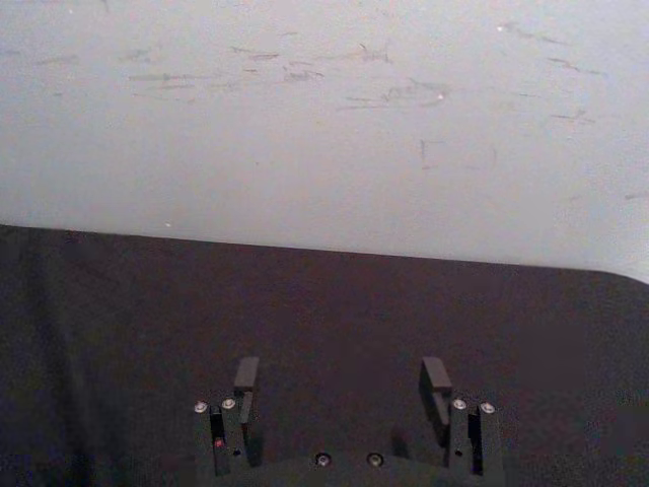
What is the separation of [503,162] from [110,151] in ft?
1.208

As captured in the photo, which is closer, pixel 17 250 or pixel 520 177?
pixel 520 177

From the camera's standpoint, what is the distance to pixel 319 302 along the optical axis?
32.9cm

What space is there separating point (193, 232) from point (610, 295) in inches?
15.80

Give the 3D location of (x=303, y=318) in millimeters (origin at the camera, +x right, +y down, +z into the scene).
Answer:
(-15, 58, 314)

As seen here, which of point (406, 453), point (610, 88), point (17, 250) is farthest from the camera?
point (17, 250)

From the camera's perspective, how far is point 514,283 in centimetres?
36.1

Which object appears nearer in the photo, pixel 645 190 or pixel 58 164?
pixel 645 190

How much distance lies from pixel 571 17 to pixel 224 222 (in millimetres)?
340

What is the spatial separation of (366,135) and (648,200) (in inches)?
10.12

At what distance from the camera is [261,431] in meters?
0.231

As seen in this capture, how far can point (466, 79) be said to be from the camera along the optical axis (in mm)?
320

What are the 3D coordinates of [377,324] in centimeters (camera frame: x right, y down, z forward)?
(4.3, 6.2, 31.0)

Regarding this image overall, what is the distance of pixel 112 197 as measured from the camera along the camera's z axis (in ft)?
1.351

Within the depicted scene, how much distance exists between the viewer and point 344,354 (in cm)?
28.2

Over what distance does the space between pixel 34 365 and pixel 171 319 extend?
0.091 meters

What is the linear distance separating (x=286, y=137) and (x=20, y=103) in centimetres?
25.5

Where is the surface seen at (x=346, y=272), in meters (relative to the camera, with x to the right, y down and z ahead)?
(0.022, 0.026, 0.368)

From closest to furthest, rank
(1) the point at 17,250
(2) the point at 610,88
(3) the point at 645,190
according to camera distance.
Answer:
(2) the point at 610,88 < (3) the point at 645,190 < (1) the point at 17,250

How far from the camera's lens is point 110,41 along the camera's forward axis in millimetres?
336

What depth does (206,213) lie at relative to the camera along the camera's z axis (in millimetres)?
408

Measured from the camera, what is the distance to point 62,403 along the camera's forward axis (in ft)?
0.794

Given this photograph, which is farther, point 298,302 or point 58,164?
point 58,164
